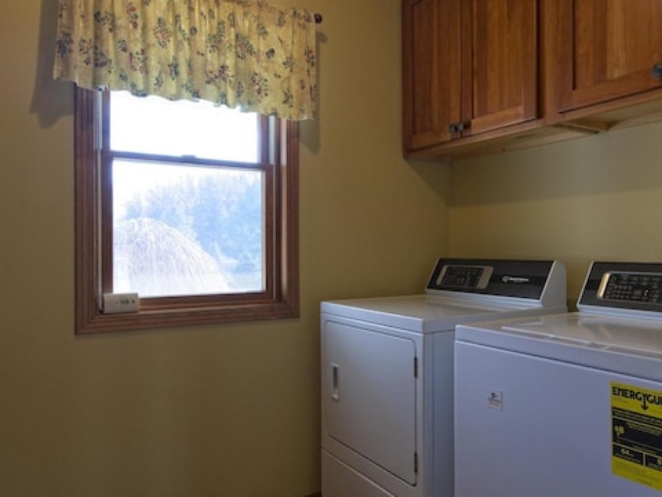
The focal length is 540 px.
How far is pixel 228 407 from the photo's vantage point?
228 centimetres

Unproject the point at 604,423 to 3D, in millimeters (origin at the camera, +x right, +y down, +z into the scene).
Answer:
(635, 405, 1209)

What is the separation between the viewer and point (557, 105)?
186 cm

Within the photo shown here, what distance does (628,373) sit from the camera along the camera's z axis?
1.17 meters

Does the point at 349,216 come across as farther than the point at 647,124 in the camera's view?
Yes

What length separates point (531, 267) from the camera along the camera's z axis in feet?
7.03

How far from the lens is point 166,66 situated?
2041 millimetres

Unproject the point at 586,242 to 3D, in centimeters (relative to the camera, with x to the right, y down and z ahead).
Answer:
(106, -3, 216)

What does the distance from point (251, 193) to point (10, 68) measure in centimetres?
97

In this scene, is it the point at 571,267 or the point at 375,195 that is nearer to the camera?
the point at 571,267

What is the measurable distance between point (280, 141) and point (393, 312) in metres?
0.97

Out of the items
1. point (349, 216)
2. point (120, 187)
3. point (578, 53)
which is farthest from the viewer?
point (349, 216)

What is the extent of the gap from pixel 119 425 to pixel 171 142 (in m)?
1.12

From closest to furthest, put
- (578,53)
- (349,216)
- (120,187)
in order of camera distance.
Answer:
1. (578,53)
2. (120,187)
3. (349,216)

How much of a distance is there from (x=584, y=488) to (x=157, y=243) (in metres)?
1.73

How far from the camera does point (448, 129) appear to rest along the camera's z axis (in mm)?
2365

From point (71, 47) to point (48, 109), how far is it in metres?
0.24

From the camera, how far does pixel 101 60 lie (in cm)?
193

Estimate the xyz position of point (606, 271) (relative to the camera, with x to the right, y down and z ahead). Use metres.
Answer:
(1.02, 0.08, 1.92)

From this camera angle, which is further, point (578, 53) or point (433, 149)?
point (433, 149)

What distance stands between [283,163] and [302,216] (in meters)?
0.25

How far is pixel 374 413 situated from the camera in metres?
1.99

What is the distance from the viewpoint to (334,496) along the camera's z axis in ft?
7.46
